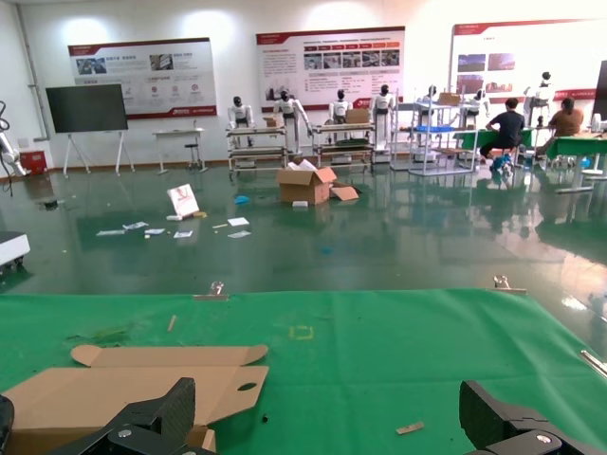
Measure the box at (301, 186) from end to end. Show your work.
Real size ≈ 58.7 cm
Edges: (280, 187), (329, 185)
Size in pixels = √((329 − 280)² + (187 − 185)²) = 49 px
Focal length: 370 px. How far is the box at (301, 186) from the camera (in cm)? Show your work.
Distance from the camera = focal length × real size / size in pixels = 370 × 58.7 / 49 = 443.2 cm
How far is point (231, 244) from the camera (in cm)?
343.3
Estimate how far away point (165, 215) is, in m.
4.254
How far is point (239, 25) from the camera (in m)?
6.464
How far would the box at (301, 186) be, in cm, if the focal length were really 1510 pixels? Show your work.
Distance from the camera = focal length × real size / size in pixels = 1510 × 58.7 / 49 = 1808.9 cm
